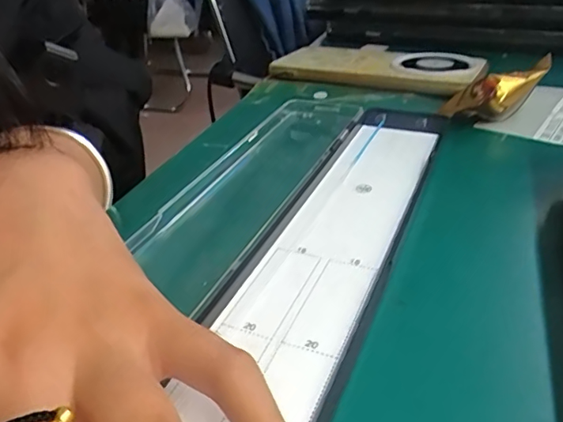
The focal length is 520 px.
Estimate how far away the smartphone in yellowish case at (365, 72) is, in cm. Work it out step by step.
Opposite edges: (282, 56), (478, 78)
Physical size ≈ 15.9 cm
Apparent size = √((478 − 282)² + (78 − 56)²) = 197 px
Distance from the camera = focal length × physical size ÷ apparent size = 520 × 15.9 ÷ 197 = 42.0 cm
